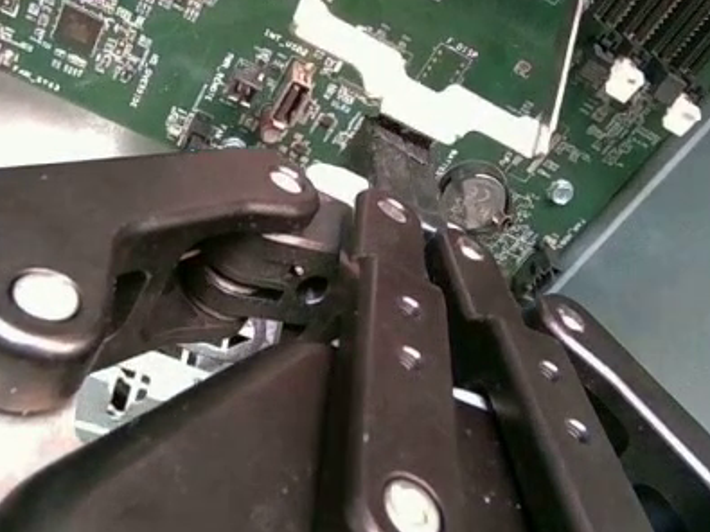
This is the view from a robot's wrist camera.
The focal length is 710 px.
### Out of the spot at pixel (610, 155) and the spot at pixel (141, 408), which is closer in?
spot at pixel (141, 408)

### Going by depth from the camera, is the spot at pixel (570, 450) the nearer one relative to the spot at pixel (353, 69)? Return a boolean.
true

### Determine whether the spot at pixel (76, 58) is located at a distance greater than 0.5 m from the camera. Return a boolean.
false

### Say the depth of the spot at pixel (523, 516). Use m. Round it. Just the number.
0.08

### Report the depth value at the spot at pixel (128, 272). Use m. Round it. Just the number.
0.09

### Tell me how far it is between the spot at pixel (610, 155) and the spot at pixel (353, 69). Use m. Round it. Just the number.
0.08

